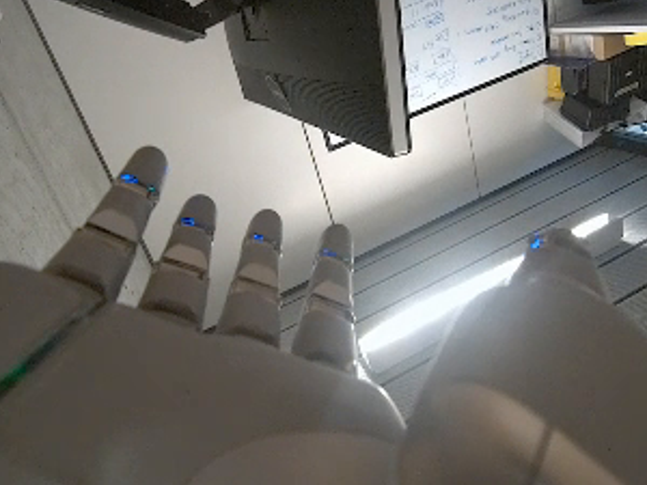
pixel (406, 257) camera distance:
2.4 metres
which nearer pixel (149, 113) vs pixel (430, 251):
Pixel (149, 113)
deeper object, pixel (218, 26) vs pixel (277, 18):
Pixel (218, 26)
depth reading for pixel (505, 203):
2.5 metres
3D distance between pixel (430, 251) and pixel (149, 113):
1.4 metres
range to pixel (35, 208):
1.2 metres
